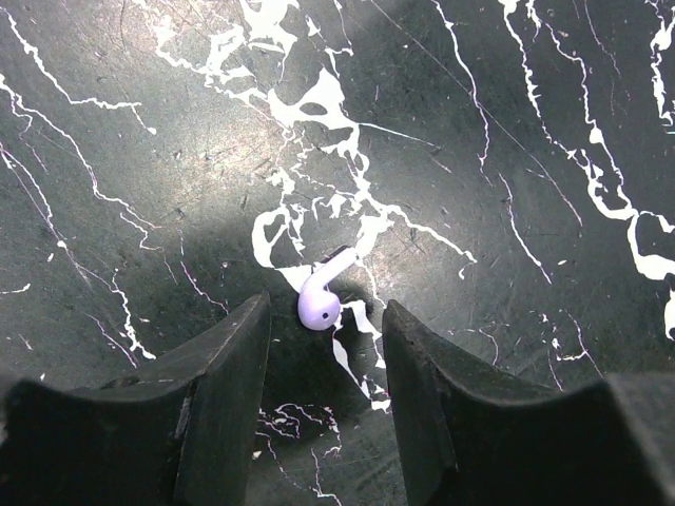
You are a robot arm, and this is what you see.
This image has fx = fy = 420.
Find the distance between the spot at pixel (x=311, y=295) and the camera. Report lengths in meters.
0.150 m
In this picture, how far from the camera is the spot at pixel (x=121, y=210) in meters?
0.138 m
Could you estimate how far the spot at pixel (x=206, y=277) is from the camera in meters?
0.146 m
Can you tell how far the spot at pixel (x=157, y=258) is from the camera in meters?
0.141 m
depth from camera for the spot at pixel (x=32, y=294)
Report lengths in meters.
0.133 m
Measure how far the spot at pixel (x=32, y=294) and the spot at pixel (x=301, y=329) are from each other. Report lengths in meters.
0.090 m
